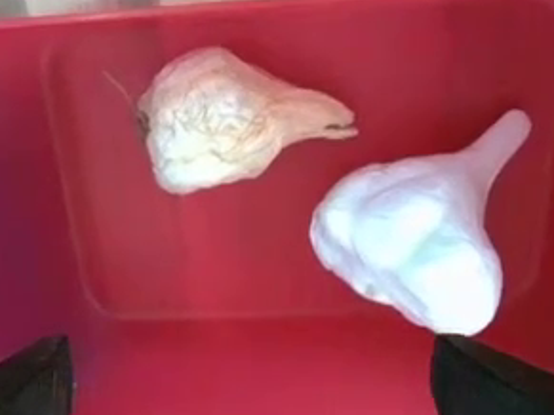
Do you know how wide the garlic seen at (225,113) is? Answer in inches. Just about 1.3 in.
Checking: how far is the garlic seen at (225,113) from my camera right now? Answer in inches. Around 6.6 in.
